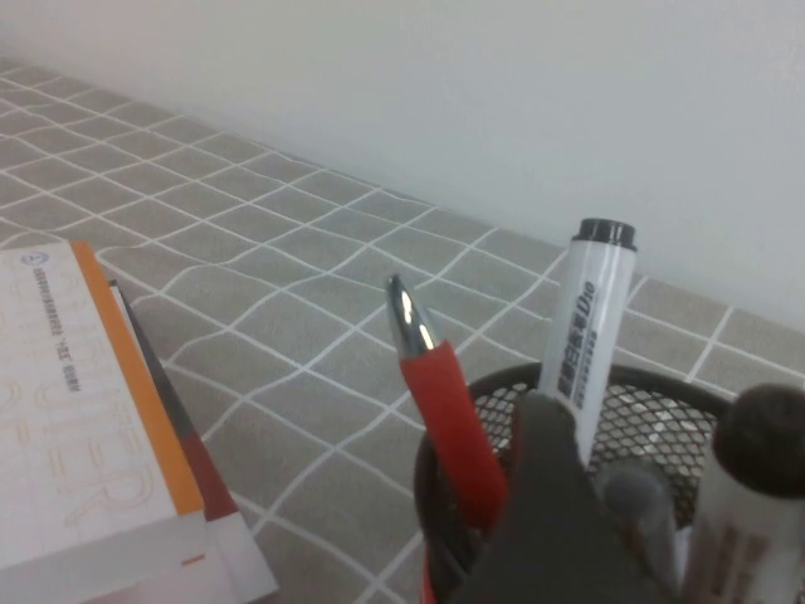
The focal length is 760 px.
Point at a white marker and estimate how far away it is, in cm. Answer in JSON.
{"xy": [585, 331], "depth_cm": 17.8}
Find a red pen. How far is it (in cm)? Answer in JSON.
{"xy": [447, 403], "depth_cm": 15.7}
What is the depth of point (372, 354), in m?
0.364
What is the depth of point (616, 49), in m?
0.419
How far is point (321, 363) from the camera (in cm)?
35.4
